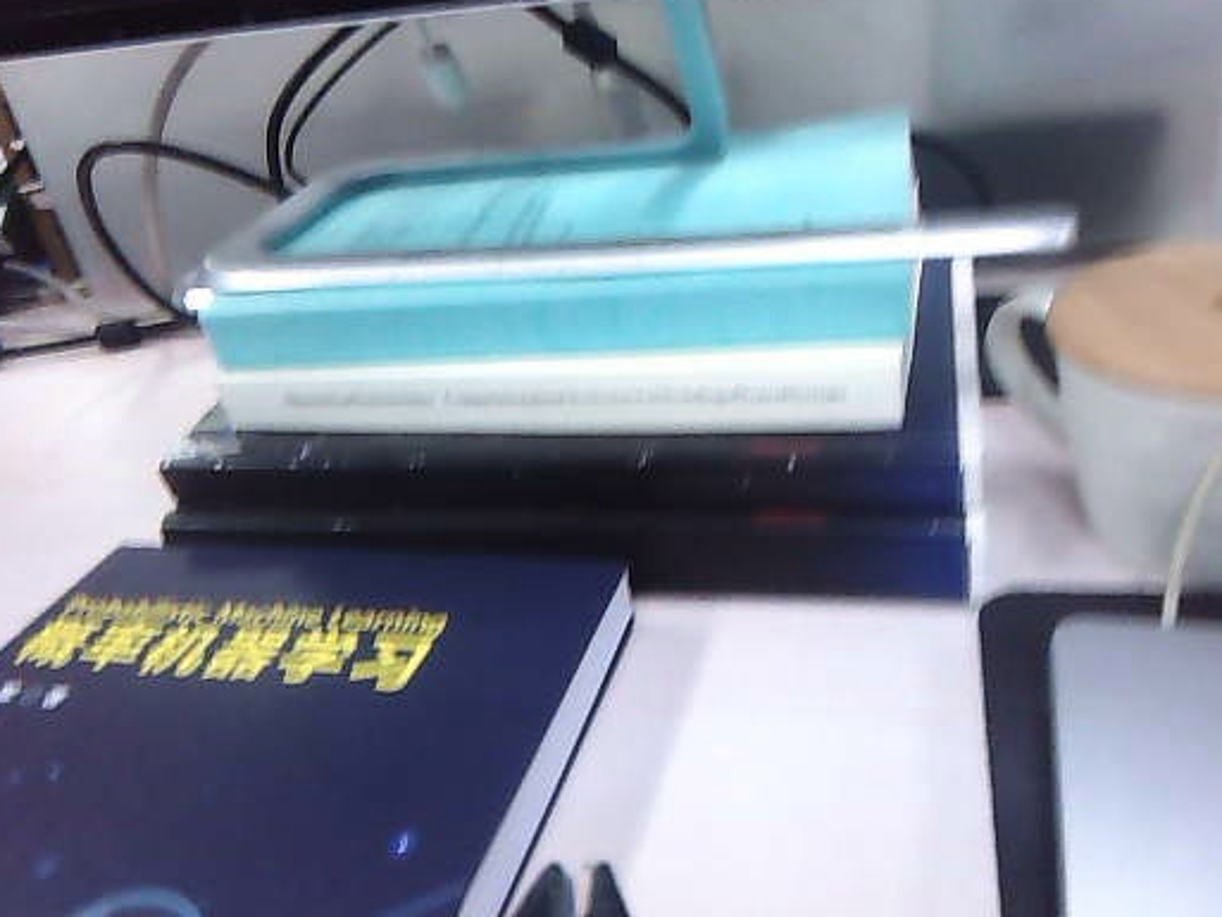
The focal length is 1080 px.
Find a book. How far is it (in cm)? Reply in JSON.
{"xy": [799, 387], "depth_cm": 35.6}
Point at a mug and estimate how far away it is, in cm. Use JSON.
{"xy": [1142, 446], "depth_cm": 31.6}
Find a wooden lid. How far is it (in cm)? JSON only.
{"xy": [1185, 317], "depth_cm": 32.6}
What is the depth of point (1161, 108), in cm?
52.6
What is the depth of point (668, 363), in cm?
36.7
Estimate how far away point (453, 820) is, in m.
0.26
